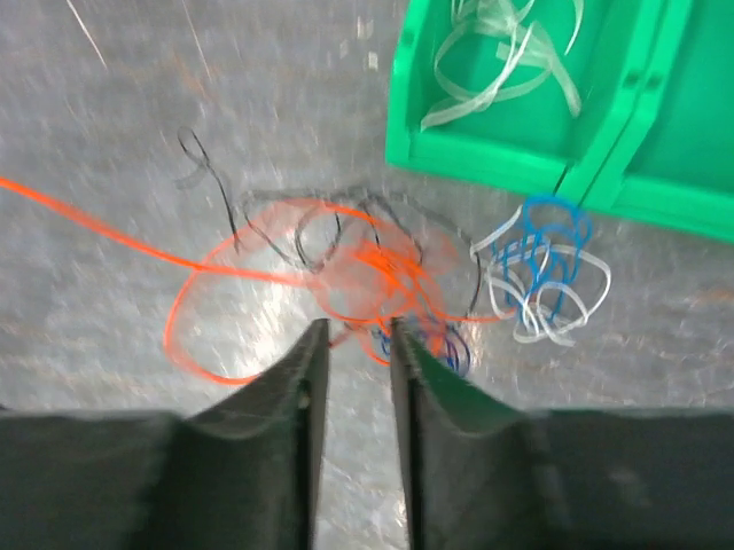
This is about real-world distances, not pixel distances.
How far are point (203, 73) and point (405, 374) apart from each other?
317 millimetres

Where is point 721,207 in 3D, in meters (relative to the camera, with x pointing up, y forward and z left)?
(0.037, 0.241, -0.194)

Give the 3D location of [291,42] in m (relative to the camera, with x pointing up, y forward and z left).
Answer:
(0.168, 0.322, 0.053)

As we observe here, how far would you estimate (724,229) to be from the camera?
0.817 ft

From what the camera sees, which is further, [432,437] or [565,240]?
[565,240]

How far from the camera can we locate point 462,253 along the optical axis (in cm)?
30.6

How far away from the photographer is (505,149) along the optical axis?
256mm

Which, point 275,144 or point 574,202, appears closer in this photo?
point 574,202

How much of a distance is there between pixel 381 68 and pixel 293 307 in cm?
18.0

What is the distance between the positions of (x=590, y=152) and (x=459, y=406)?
207mm

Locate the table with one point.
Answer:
(252,307)

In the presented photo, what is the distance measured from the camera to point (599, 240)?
29.1 centimetres

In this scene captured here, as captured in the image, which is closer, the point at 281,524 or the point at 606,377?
the point at 281,524

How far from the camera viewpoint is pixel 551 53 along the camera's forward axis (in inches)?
11.45

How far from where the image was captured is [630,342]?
29.0cm

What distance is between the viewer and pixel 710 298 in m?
0.282

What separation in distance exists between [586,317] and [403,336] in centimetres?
21.4

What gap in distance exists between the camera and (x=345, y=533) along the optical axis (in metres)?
0.323
